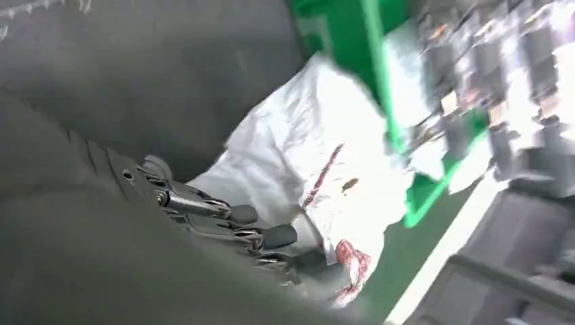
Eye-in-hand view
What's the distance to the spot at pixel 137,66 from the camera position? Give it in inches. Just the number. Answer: 8.5
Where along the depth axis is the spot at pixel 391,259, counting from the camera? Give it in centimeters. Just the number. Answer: 58.9
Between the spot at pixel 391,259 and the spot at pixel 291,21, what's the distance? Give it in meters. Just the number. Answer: 0.494
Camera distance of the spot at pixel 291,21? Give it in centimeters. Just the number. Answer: 28.9
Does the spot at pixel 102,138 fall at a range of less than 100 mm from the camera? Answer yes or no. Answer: No.
